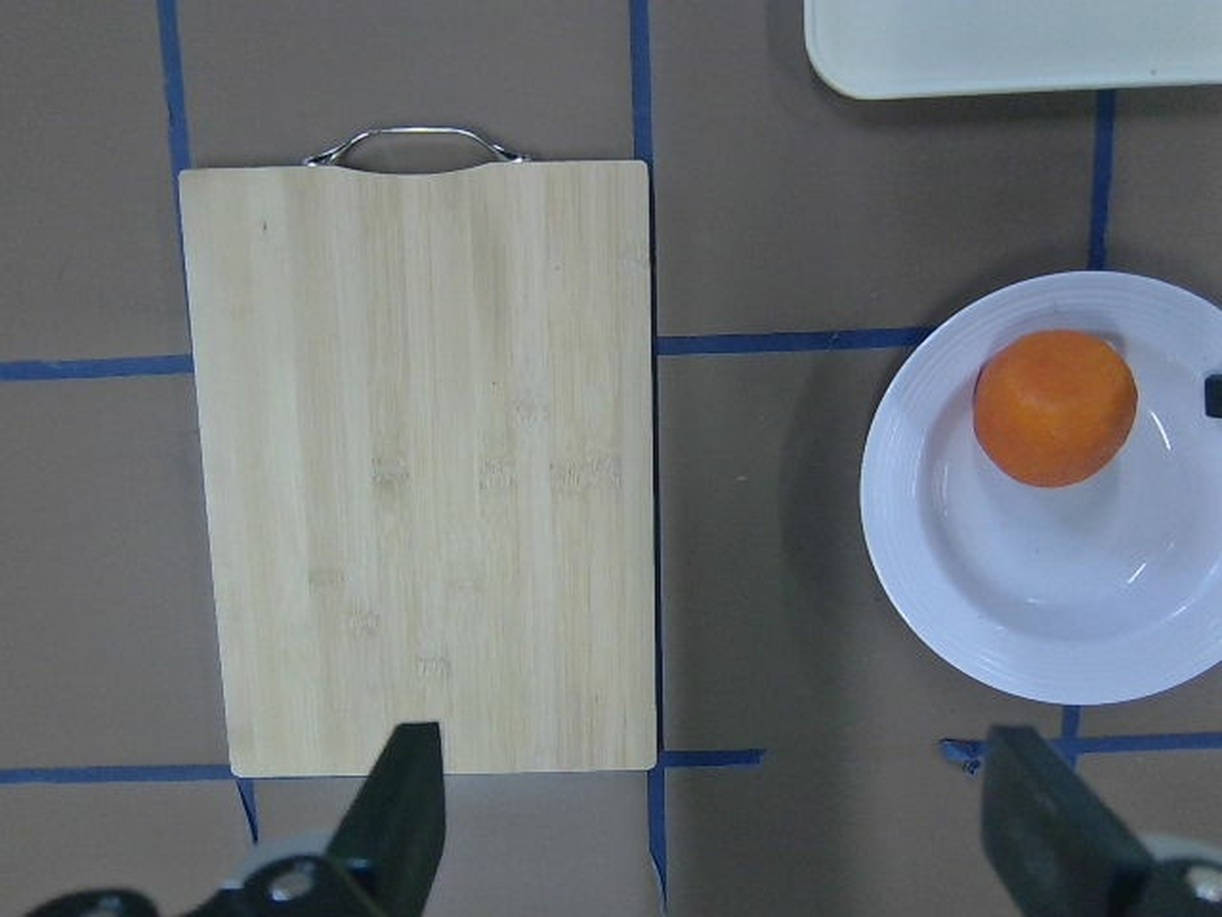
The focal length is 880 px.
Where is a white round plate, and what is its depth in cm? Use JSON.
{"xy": [1075, 593], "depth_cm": 49.6}
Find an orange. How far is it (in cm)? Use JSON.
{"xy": [1054, 409], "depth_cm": 43.6}
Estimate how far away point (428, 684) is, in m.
0.492
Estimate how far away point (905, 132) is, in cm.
46.1
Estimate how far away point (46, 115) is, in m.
0.460
